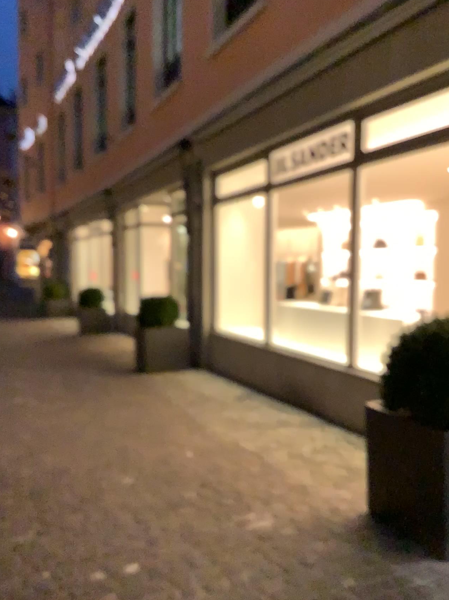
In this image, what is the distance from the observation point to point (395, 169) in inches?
173

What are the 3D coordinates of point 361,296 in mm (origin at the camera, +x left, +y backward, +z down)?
(-1129, -4748, -27)

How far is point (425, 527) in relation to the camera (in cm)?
267

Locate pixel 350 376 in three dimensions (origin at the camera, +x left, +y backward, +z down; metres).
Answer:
(-1.01, -4.60, 0.61)

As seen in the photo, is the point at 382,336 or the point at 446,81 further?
the point at 382,336

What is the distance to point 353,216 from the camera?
4.65m

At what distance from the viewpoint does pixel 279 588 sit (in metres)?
2.34

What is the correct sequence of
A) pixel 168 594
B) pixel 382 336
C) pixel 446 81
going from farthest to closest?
pixel 382 336, pixel 446 81, pixel 168 594

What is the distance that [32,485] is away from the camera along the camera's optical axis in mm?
3655

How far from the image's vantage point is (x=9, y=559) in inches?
107

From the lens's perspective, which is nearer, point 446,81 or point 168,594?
point 168,594

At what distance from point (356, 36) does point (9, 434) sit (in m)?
4.10

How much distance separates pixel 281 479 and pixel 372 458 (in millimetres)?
887

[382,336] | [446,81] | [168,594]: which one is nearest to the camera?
[168,594]

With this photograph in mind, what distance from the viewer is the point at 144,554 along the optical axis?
268 cm

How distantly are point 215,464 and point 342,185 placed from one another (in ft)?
8.11

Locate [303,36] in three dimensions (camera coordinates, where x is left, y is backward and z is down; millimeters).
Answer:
(-664, -4883, -2218)

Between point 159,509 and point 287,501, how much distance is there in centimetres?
71

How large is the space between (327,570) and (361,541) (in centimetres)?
33

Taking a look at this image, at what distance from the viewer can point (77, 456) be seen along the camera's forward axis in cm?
417

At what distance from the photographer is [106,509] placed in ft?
10.6

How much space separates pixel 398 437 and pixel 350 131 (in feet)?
8.95
